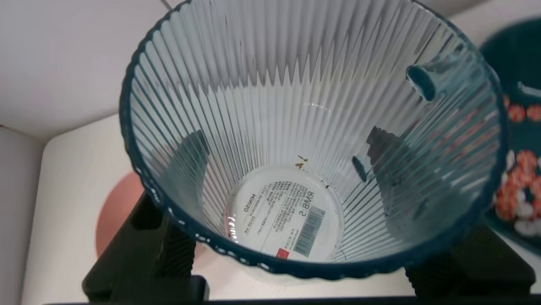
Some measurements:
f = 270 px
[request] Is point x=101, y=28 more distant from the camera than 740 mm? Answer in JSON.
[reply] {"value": false}
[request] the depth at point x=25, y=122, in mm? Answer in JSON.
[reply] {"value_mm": 503}
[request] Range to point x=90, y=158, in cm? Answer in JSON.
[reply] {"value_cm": 49.9}
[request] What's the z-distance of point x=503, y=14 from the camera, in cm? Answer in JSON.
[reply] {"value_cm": 35.2}
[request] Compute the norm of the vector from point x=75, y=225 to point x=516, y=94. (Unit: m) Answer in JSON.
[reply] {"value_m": 0.650}
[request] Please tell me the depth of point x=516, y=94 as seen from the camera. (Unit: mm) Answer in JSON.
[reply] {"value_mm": 307}
